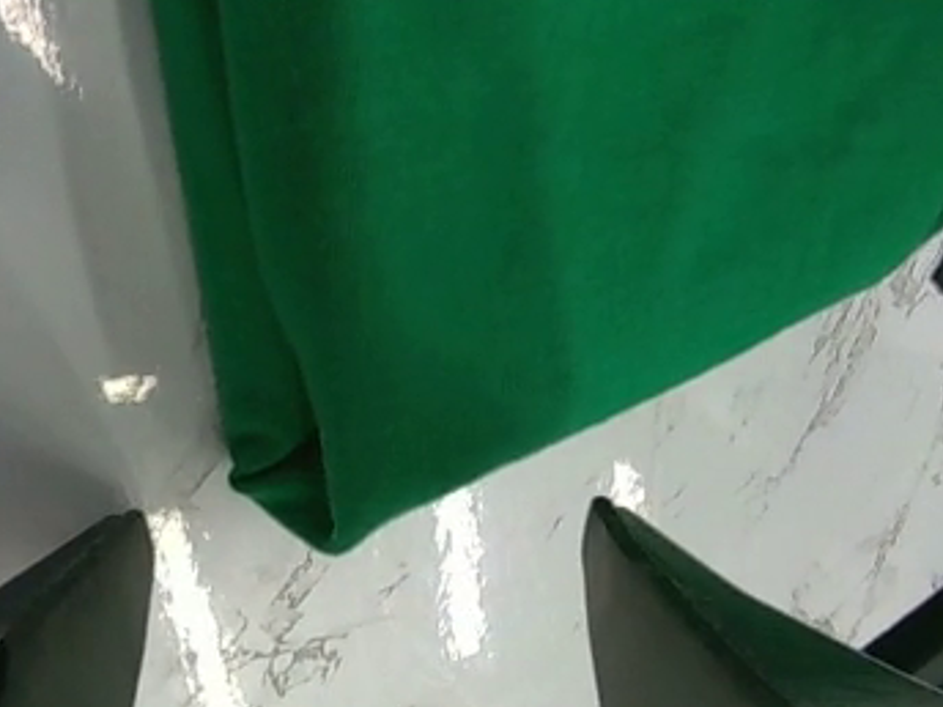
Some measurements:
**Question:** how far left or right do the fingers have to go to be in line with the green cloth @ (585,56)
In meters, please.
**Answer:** 0.028m to the right

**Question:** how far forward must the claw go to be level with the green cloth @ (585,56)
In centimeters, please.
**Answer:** approx. 3.5cm

